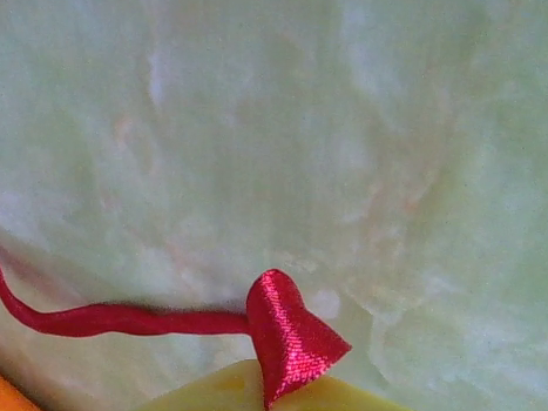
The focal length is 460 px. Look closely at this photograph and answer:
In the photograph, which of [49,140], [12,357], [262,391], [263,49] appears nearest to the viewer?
[262,391]

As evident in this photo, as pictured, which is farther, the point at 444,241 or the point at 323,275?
the point at 323,275

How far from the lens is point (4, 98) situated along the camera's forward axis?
14.8 cm

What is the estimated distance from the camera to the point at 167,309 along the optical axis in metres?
0.169

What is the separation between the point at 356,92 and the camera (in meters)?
0.096

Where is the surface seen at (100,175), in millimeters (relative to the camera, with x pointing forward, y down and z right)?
(147, -10, -57)

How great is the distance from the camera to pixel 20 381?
0.942 ft

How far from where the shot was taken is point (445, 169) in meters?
0.097

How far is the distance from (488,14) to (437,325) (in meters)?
0.075

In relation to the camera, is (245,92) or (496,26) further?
(245,92)

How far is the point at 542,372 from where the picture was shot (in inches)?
4.42

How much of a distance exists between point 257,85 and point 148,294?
0.099 meters

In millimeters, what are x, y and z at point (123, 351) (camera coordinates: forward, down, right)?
(203, 66, -68)

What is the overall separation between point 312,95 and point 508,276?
5.9cm

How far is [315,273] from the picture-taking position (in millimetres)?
128

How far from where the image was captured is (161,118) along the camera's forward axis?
0.403 feet

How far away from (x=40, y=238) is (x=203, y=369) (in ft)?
0.281

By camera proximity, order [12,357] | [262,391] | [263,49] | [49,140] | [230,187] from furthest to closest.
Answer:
[12,357]
[49,140]
[230,187]
[263,49]
[262,391]

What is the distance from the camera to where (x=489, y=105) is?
87 millimetres

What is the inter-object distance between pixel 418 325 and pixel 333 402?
5.7cm

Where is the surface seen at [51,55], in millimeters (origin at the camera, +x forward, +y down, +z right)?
(129, -43, -65)

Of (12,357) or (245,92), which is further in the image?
(12,357)

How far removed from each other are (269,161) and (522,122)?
56 mm
